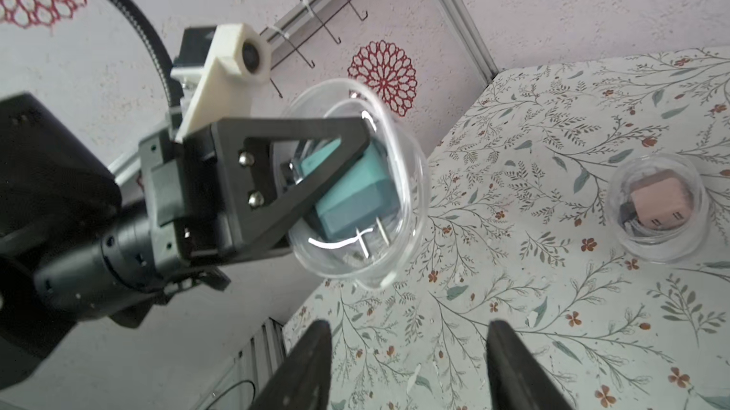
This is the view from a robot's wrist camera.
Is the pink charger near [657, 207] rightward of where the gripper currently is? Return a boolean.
True
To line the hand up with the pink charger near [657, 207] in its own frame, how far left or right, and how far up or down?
Right by 0.238 m / down by 0.090 m
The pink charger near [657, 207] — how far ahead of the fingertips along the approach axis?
0.196 m
